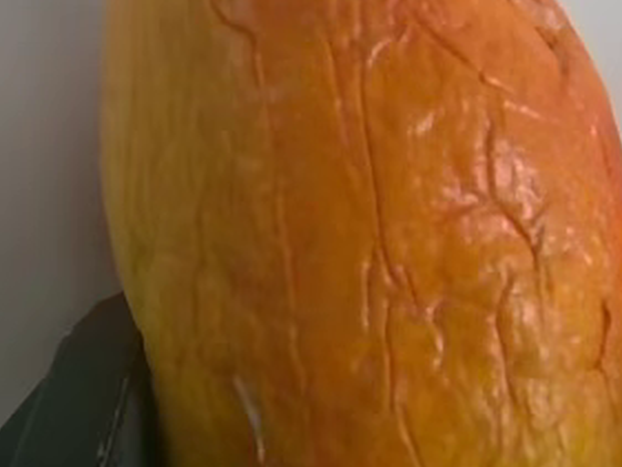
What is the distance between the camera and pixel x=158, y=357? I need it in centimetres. 6.9 cm
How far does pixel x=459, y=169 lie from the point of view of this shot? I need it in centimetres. 6.3 cm
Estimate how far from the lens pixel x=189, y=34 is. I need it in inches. 2.7 in
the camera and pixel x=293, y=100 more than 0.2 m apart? nope
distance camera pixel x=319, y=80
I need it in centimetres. 6.4 cm
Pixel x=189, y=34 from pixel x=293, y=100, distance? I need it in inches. 0.4 in
